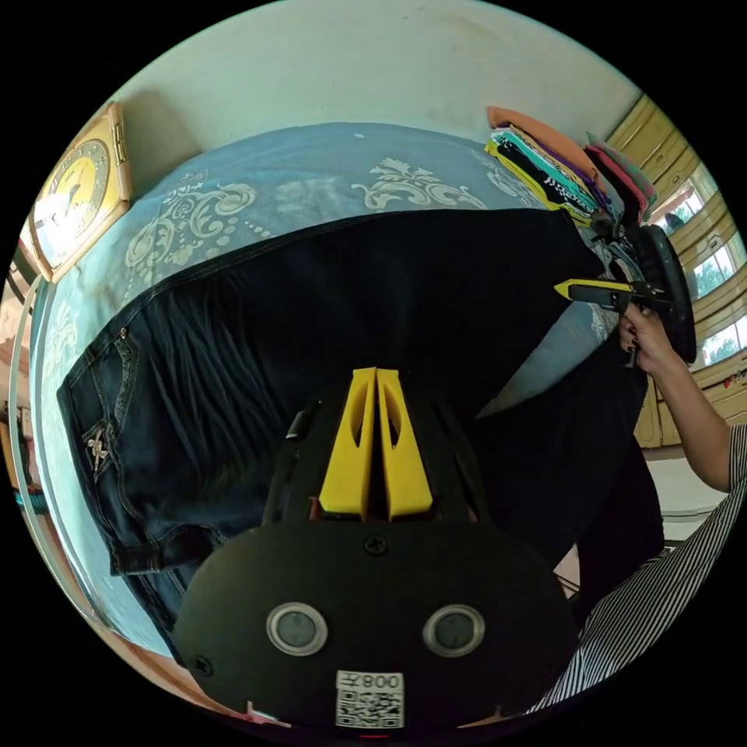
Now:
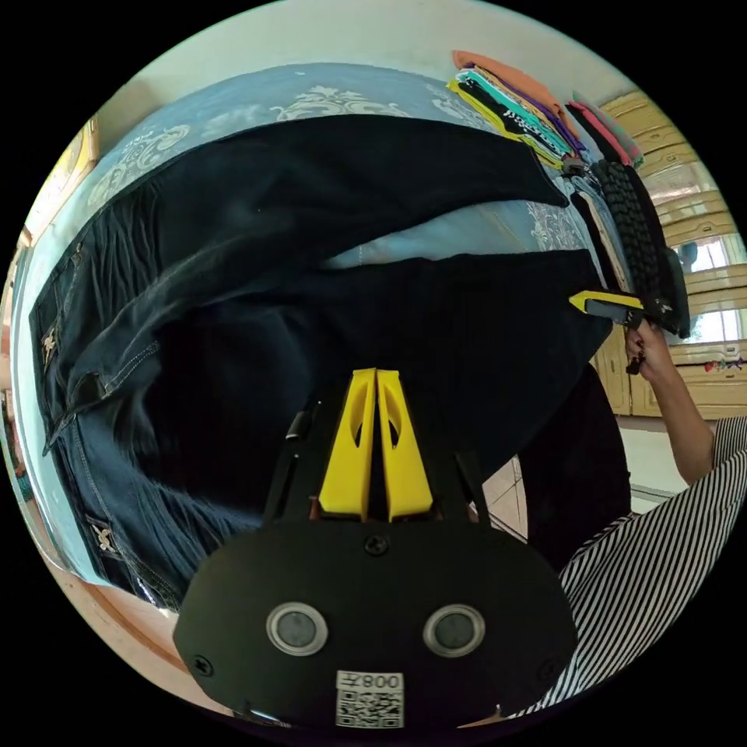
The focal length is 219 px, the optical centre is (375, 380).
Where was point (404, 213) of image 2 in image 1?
[519, 348]
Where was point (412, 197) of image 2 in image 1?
[521, 326]
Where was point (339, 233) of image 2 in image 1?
[484, 386]
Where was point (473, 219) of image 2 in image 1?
[558, 333]
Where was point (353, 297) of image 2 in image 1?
[497, 449]
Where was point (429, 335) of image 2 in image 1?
[543, 467]
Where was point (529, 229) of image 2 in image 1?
[590, 323]
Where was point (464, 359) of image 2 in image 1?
[561, 477]
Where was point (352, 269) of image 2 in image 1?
[493, 420]
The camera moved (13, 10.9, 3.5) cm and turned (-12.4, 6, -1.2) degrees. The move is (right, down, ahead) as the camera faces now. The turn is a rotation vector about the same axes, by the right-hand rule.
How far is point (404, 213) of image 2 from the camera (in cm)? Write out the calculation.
Match in image 1: (519, 348)
Lens distortion: too large to triangulate
Depth by eye ≈ 22.2 cm
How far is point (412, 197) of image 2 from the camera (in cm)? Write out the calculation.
Match in image 1: (521, 326)
Lens distortion: too large to triangulate
Depth by eye ≈ 22.4 cm
